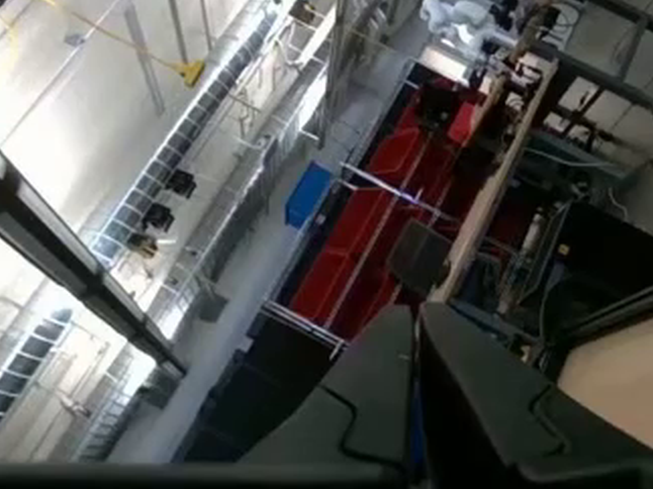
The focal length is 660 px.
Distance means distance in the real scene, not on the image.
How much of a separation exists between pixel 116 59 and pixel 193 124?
1.938 ft

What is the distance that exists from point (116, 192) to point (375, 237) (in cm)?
153.4

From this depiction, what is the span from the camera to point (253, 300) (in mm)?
4281

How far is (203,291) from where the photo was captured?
431.5cm

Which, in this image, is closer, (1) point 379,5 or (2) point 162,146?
(2) point 162,146

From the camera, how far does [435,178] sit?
4.039 metres

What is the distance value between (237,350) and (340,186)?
122.0 centimetres

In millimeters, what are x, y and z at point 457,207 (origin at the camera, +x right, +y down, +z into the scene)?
(805, -230, 4003)

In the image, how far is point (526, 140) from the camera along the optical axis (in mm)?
3492

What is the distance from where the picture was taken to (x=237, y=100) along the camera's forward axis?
4276 mm

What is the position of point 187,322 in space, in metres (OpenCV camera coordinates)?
(-0.904, 0.503, 4.351)

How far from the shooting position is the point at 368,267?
13.189 feet

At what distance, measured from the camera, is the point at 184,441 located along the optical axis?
414.0cm

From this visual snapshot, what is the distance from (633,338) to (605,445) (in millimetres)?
646

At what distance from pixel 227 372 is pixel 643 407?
12.196 feet

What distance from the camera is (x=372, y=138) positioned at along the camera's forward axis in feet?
14.269

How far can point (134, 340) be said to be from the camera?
3.813 metres

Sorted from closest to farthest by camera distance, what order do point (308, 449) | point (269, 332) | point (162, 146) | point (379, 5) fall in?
1. point (308, 449)
2. point (162, 146)
3. point (269, 332)
4. point (379, 5)

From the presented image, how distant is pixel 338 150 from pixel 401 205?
0.670m

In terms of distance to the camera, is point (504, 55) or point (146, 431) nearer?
point (504, 55)

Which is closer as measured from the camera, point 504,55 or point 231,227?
point 504,55

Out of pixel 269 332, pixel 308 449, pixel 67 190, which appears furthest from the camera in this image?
pixel 269 332

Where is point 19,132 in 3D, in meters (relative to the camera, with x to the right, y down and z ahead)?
(-1.372, -0.503, 2.962)
